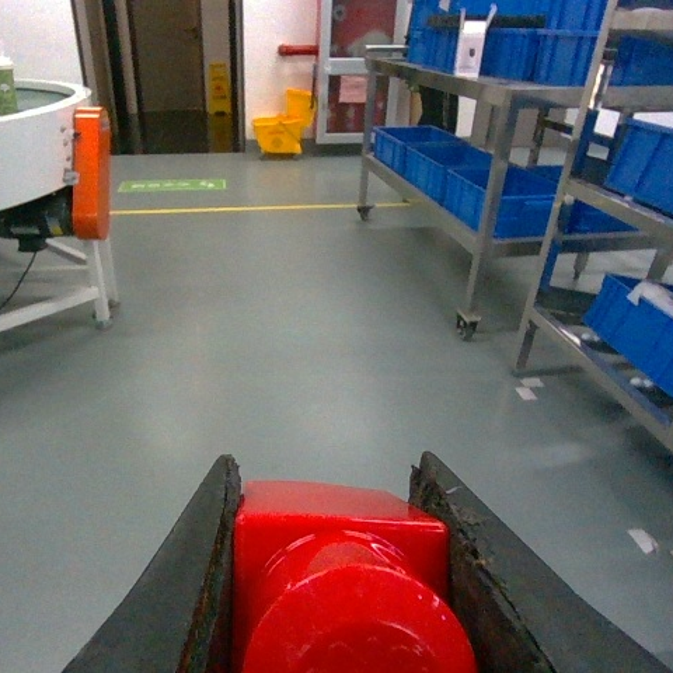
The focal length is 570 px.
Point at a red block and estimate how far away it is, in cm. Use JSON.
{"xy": [342, 561], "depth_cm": 6.9}
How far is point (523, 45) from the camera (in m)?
2.097
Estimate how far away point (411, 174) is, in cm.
266.8
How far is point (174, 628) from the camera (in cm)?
6.2
